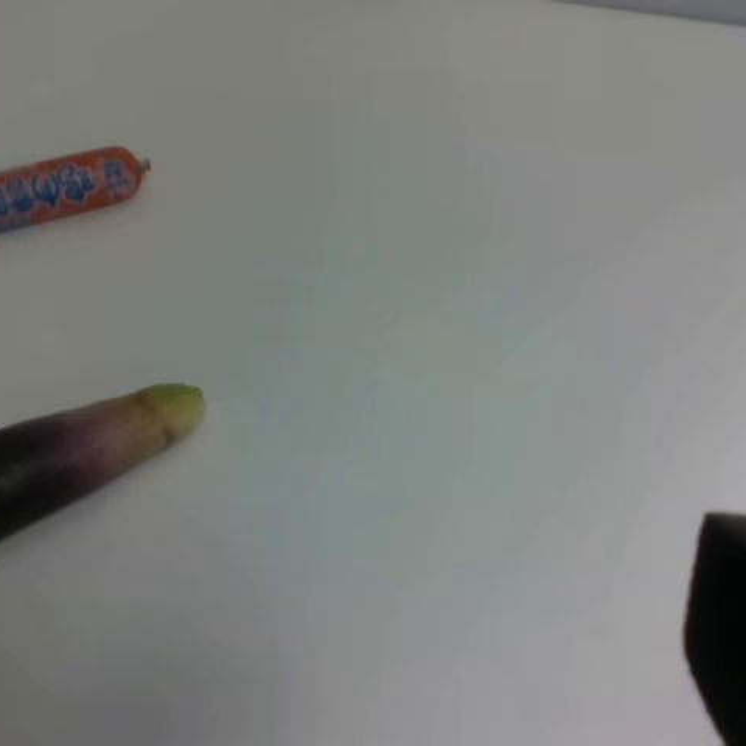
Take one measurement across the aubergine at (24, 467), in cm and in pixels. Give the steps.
Physical span ≈ 4.0 cm
Edge pixels: (9, 425), (42, 516)
Apparent span = √((42 − 9)² + (516 − 425)²) = 97 px
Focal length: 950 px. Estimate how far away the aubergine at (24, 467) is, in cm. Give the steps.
Distance from the camera = focal length × physical span ÷ apparent span = 950 × 4.0 ÷ 97 = 39.2 cm
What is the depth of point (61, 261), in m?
0.500
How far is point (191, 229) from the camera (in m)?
0.513
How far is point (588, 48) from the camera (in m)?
0.600
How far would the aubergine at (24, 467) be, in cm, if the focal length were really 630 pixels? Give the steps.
Distance from the camera = focal length × physical span ÷ apparent span = 630 × 4.0 ÷ 97 = 26.0 cm
